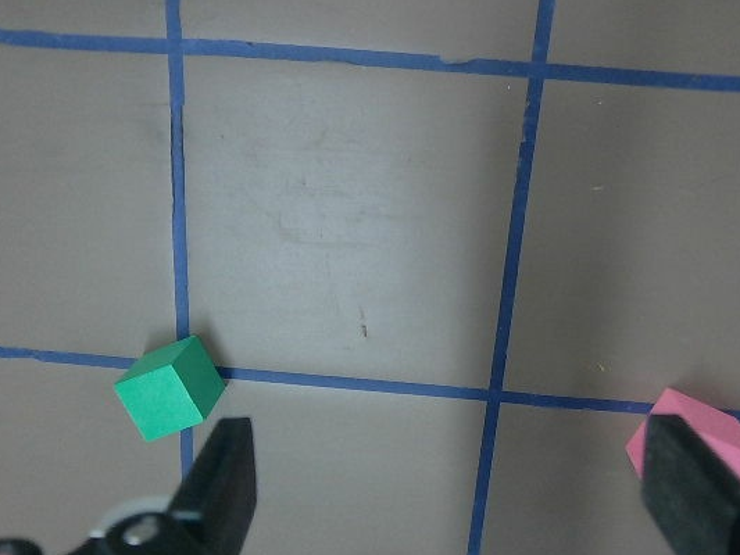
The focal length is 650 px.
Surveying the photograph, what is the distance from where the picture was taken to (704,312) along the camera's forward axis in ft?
1.50

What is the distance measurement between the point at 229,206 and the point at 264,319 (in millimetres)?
90

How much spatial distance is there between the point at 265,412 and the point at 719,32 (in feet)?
1.38

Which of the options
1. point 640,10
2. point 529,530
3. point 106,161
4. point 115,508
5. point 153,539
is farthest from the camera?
point 115,508

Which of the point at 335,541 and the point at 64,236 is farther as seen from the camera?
the point at 335,541

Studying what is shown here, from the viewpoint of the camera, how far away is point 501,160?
441mm

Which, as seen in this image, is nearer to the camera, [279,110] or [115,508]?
[279,110]

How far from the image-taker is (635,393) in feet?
1.59

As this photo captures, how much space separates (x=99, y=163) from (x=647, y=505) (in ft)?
1.44

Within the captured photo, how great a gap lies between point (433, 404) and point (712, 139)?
275 millimetres

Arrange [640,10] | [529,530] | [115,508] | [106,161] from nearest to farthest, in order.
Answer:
[640,10] < [106,161] < [529,530] < [115,508]

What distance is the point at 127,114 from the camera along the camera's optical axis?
45.8 cm

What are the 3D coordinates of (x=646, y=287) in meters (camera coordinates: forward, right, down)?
(0.458, 0.198, 0.008)

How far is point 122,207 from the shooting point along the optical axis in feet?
1.57

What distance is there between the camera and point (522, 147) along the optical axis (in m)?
0.44

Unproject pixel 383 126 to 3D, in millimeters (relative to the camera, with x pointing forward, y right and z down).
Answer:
(442, 10, -103)

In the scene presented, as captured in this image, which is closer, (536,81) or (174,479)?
(536,81)

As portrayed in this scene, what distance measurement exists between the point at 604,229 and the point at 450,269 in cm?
11.2

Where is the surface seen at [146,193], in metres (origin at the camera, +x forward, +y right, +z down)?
(0.475, -0.160, -0.061)

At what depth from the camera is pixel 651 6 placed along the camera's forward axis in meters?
0.40

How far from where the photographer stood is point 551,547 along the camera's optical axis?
1.756ft

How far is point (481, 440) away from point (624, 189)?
0.724 feet

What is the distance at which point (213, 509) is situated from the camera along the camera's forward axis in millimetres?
116
